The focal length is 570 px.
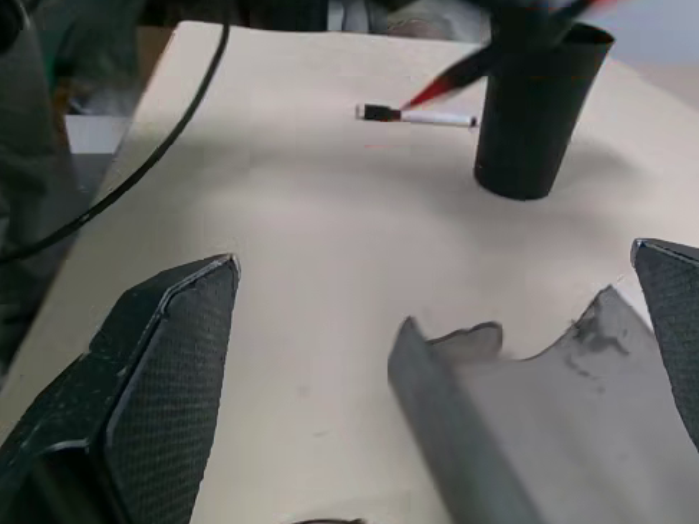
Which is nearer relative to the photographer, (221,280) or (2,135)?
(221,280)

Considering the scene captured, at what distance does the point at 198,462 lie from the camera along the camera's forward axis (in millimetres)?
80

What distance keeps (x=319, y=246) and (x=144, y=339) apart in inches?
10.44

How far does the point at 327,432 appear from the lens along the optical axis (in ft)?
0.761

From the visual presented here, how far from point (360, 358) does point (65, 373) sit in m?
0.205

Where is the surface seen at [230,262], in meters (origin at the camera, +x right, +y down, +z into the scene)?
(-0.020, 0.000, 0.099)

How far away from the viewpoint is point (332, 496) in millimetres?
210

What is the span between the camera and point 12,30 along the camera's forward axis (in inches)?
11.91

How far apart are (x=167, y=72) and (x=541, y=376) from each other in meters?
0.436

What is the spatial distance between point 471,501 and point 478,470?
0.013m

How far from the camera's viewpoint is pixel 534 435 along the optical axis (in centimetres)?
23.5

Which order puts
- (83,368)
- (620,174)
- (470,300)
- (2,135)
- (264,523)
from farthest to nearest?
(2,135) → (620,174) → (470,300) → (264,523) → (83,368)

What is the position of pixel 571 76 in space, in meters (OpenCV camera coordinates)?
(0.137, -0.114, 0.335)

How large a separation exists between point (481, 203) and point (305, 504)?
0.810ft

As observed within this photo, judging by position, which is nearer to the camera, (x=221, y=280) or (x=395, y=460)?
(x=221, y=280)

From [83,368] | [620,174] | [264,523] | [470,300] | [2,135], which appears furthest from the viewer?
[2,135]

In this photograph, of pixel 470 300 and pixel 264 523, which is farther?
pixel 470 300

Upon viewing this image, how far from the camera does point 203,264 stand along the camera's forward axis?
0.091 metres

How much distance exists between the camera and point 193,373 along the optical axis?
0.078 m

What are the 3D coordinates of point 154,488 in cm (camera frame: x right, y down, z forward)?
(-2.2, 2.6, 6.7)

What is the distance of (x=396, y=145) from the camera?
1.468ft

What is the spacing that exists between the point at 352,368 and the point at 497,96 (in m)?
0.209

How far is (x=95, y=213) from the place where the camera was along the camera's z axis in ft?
1.098
